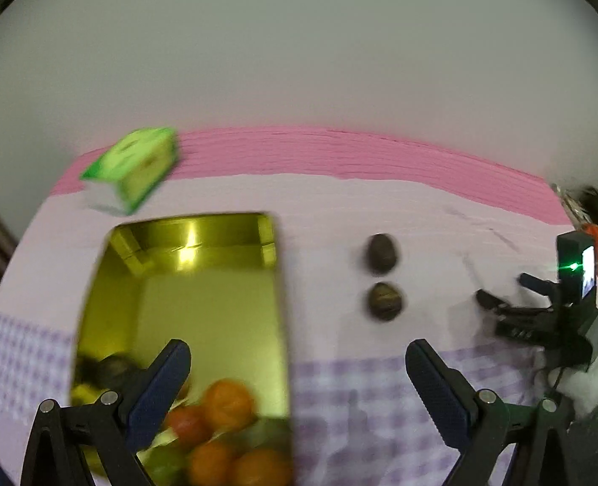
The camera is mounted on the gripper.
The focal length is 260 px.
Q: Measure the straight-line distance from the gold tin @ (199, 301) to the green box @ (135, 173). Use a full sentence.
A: The distance separating the gold tin @ (199, 301) and the green box @ (135, 173) is roughly 19.0 cm.
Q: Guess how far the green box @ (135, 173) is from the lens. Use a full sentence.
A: Looking through the camera, the green box @ (135, 173) is about 27.5 cm away.
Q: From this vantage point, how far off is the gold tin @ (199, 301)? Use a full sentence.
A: The gold tin @ (199, 301) has a depth from the camera of 22.3 cm.
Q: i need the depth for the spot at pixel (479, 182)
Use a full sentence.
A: The camera sees the spot at pixel (479, 182) at a depth of 39.1 cm.
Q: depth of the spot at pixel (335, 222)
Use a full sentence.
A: The spot at pixel (335, 222) appears at a camera distance of 29.7 cm.
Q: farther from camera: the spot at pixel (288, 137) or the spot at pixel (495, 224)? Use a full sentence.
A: Between the spot at pixel (495, 224) and the spot at pixel (288, 137), the one that lies farther from the camera is the spot at pixel (288, 137).
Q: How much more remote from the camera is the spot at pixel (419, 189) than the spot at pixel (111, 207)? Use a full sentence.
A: The spot at pixel (419, 189) is farther from the camera than the spot at pixel (111, 207) by 6.0 cm.
